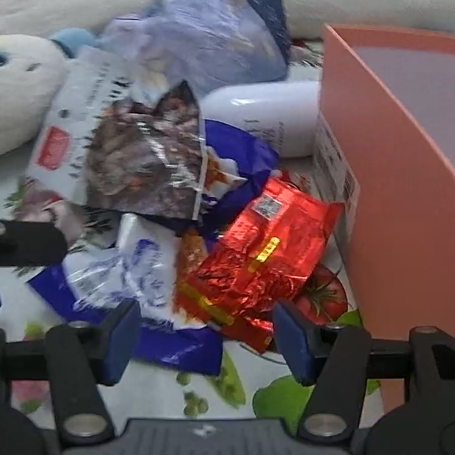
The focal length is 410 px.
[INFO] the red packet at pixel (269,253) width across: 5 cm
